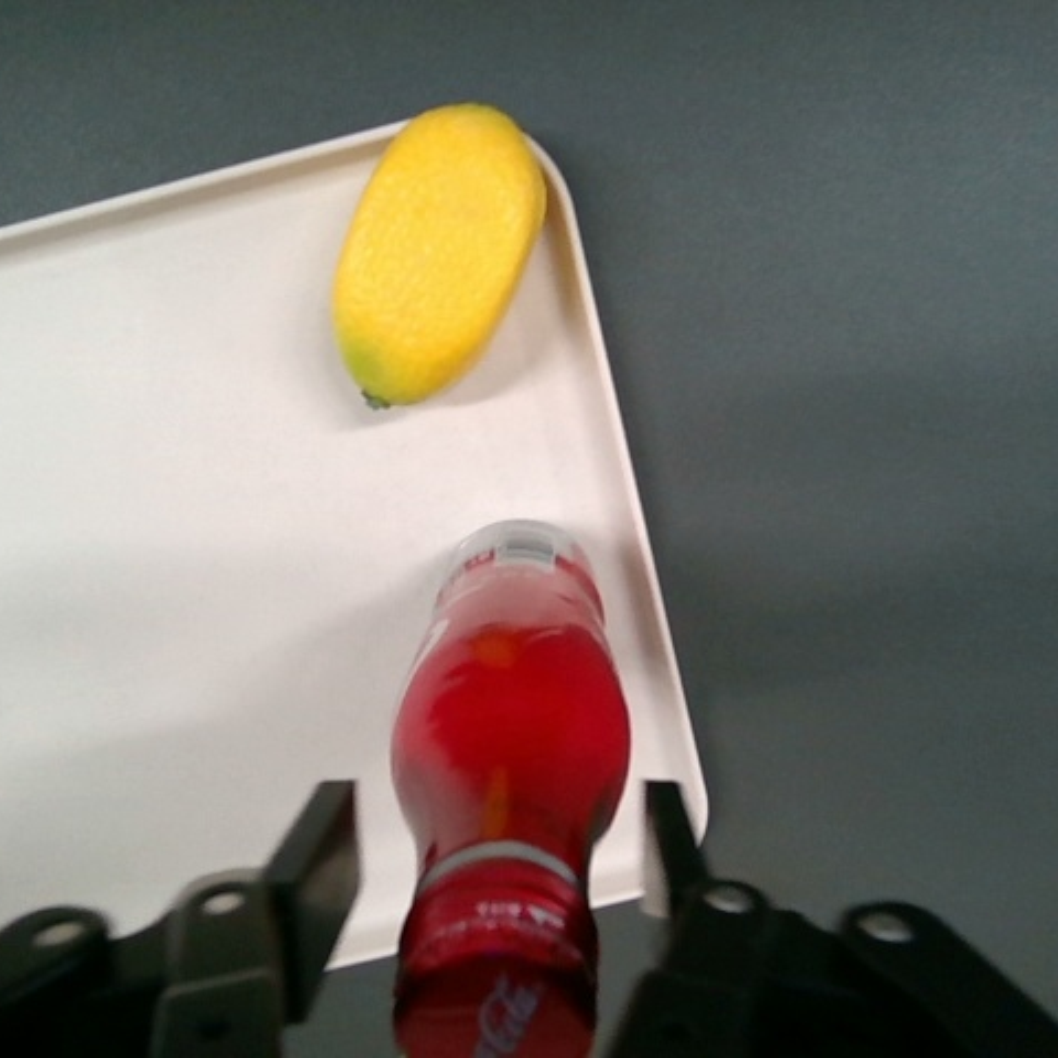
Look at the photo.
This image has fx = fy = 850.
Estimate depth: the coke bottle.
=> 6.1 inches
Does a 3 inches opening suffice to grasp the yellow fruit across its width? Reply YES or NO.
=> YES
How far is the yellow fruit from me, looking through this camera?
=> 8.8 inches
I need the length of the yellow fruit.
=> 3.5 inches
